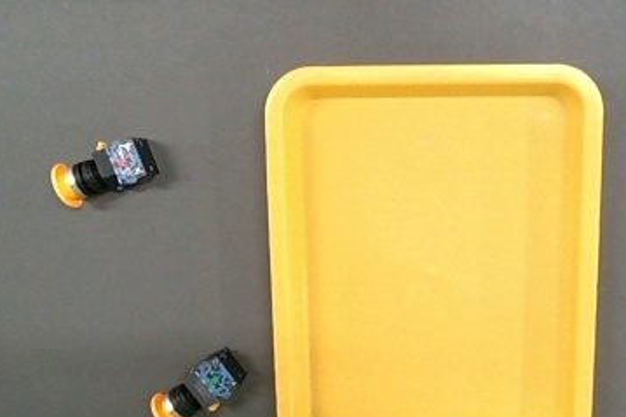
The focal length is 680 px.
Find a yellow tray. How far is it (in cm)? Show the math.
Location: (431, 74)
Edges: (269, 266), (598, 266)
Apparent size = 598 - 269 = 329 px
Physical size ≈ 26.7 cm
Depth = focal length × physical size / apparent size = 680 × 26.7 / 329 = 55.2 cm
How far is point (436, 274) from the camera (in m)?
0.573
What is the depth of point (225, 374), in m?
0.571
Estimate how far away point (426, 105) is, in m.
0.551
